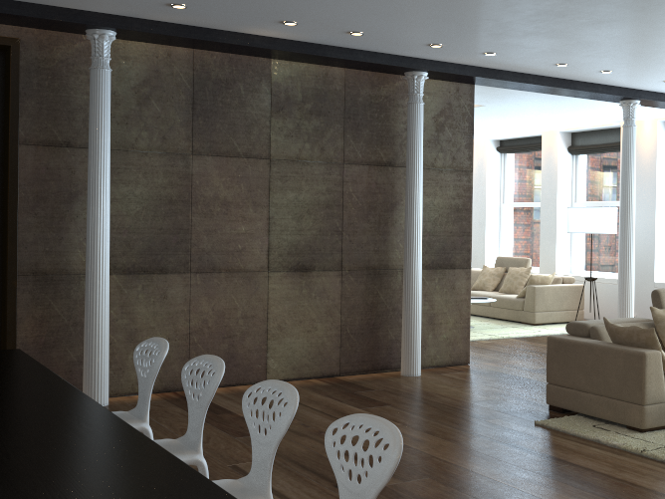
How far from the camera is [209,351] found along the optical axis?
773cm

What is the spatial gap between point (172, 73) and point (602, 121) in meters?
7.31

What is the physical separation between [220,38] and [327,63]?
3.82 ft

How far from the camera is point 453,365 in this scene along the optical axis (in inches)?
354

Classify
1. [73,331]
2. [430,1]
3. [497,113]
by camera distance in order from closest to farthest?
[430,1] < [73,331] < [497,113]

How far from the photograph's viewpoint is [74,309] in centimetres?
718

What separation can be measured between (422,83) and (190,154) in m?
2.33

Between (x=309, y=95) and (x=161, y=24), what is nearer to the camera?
(x=161, y=24)

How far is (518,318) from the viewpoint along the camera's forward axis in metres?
12.8

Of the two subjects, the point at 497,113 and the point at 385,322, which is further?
the point at 497,113

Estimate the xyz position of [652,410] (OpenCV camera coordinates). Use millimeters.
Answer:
(2240, 1132, 6056)

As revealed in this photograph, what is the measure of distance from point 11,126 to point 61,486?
5025 mm

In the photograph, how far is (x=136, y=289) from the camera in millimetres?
7409

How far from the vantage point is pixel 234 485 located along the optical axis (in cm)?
345

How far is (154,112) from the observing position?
7.42m

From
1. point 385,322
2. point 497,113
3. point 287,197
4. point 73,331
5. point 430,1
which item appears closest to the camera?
point 430,1

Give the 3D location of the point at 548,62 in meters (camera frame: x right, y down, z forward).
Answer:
(2.03, -1.76, 8.15)

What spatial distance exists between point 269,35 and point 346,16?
998 millimetres

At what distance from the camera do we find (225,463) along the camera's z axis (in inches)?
211

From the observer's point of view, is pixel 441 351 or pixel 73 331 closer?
pixel 73 331

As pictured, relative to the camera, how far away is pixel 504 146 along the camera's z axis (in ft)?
51.5

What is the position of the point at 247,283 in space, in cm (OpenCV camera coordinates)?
(-74, 30, 788)

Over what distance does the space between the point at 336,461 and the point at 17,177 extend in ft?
16.0
